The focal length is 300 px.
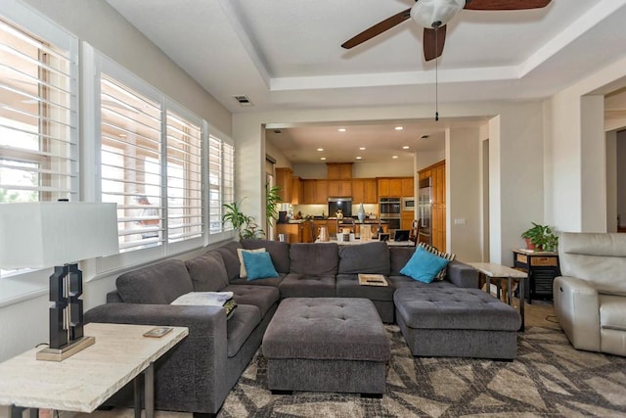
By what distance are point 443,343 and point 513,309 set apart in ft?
2.13

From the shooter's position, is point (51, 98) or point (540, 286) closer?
point (51, 98)

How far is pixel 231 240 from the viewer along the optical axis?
4605 millimetres

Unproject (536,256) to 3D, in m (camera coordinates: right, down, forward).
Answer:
(2.92, 0.63, 3.92)

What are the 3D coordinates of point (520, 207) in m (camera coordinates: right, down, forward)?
(3.02, -0.03, 4.37)

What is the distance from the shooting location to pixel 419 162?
28.2 feet

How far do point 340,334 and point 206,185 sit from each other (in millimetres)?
2588

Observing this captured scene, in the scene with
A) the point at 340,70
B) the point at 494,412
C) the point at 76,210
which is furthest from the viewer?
the point at 340,70

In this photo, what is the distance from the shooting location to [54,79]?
1.83 m

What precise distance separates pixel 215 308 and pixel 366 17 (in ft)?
8.96

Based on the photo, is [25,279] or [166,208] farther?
[166,208]

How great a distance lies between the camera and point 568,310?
2.72 m

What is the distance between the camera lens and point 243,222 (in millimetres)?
4625

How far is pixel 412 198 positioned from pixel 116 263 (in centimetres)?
882

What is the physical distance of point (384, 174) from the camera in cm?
1032

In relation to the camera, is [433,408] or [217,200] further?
[217,200]

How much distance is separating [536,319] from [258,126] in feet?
14.7

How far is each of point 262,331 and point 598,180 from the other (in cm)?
431

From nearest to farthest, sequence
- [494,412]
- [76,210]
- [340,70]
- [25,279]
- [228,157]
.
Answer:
1. [76,210]
2. [25,279]
3. [494,412]
4. [340,70]
5. [228,157]

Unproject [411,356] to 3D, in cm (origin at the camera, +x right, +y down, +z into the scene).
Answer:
(86, 129, 262)

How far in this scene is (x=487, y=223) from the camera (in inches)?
231

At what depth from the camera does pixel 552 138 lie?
422 centimetres

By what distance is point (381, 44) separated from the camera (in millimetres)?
3133
